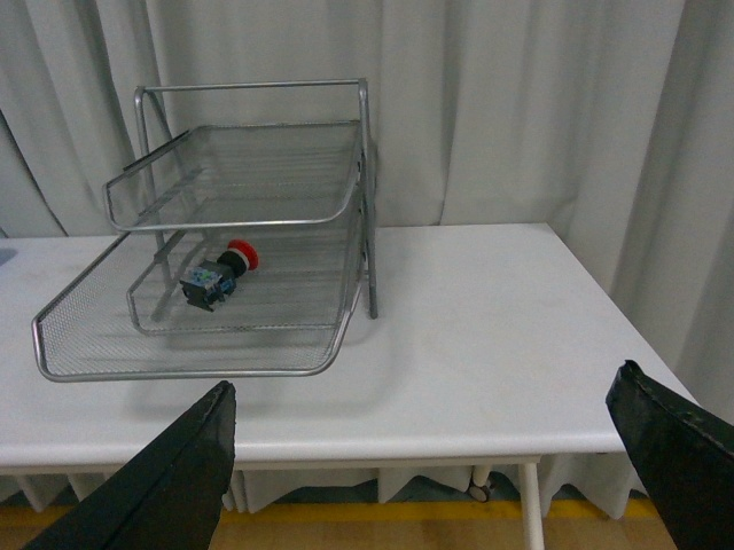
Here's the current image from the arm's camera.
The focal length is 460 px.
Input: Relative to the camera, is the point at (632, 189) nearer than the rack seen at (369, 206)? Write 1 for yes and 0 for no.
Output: 0
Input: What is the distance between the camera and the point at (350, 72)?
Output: 66.5cm
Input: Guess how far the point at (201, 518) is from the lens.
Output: 8.1cm
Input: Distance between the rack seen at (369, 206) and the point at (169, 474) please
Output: 50.6cm
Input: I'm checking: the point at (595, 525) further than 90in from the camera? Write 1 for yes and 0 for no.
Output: 0
